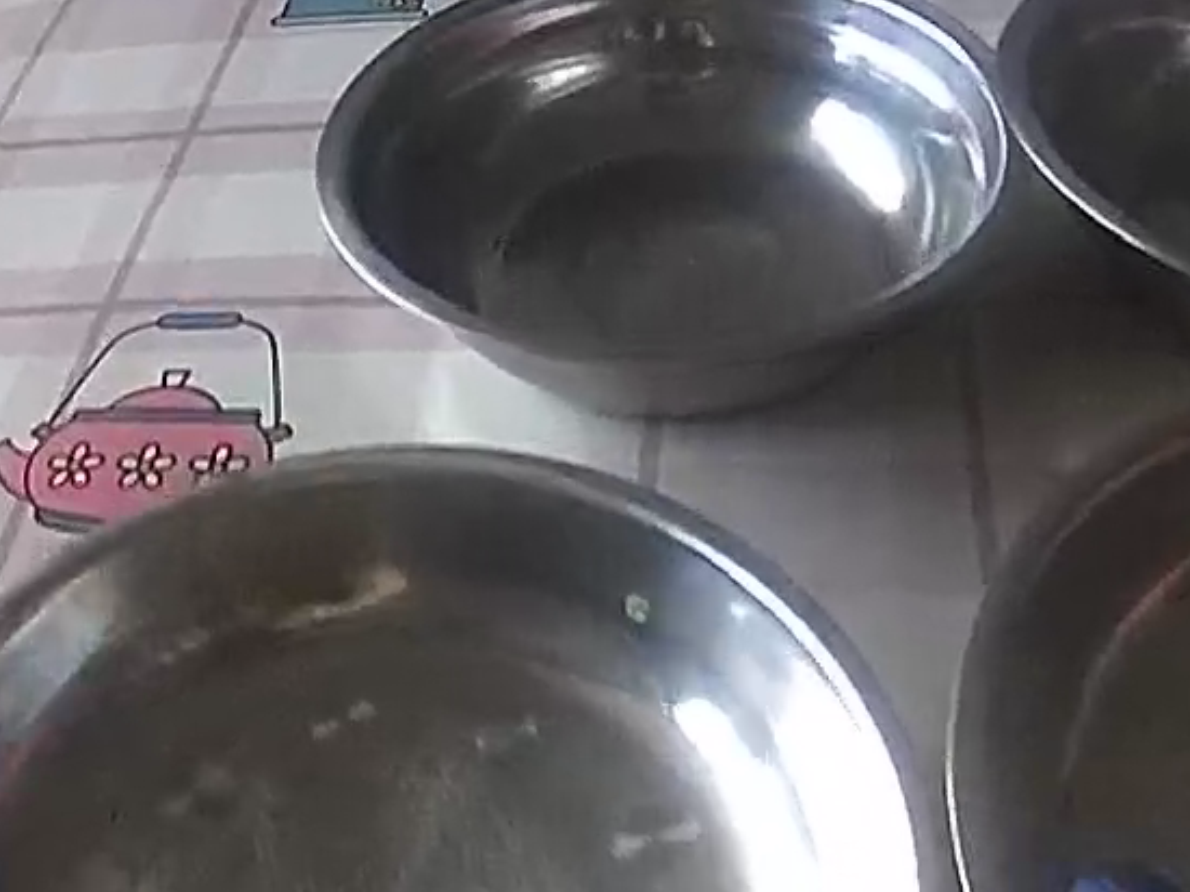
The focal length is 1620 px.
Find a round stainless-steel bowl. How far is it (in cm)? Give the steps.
Position in the image: (660, 182)
Opposite edges: (319, 184), (1009, 184)
Size in pixels = 1009 − 319 = 690 px
Physical size ≈ 14.9 cm
Depth = focal length × physical size / size in pixels = 1620 × 14.9 / 690 = 35.0 cm
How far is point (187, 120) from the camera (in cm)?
43.2
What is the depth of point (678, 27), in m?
0.40
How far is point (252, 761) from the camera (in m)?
0.28
